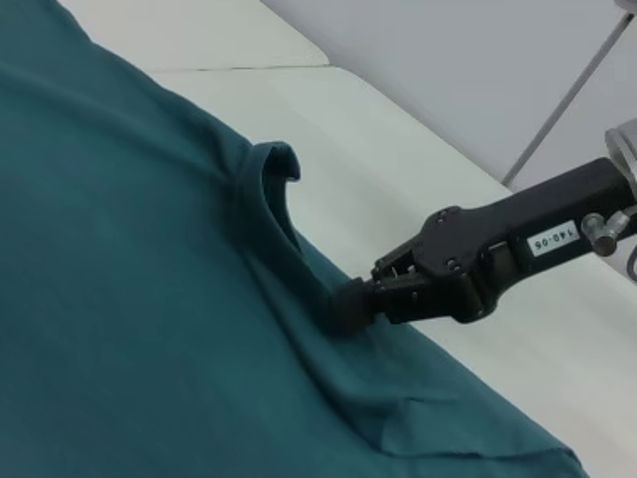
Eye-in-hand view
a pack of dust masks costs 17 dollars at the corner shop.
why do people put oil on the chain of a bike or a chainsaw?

oil cuts down friction so the chain runs smoothly and wears out more slowly.

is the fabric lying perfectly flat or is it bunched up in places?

bunched up in places

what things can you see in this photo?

there's a teal piece of fabric on a white surface and a black robot gripper with a small label on it.

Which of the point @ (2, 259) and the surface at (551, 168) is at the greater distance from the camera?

The surface at (551, 168).

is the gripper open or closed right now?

it looks closed, pinching a bit of the fabric.

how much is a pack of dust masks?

17 dollars

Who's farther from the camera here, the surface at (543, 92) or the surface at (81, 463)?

The surface at (543, 92).

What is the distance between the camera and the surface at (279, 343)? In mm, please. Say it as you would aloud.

Four hundred sixty-four millimetres.

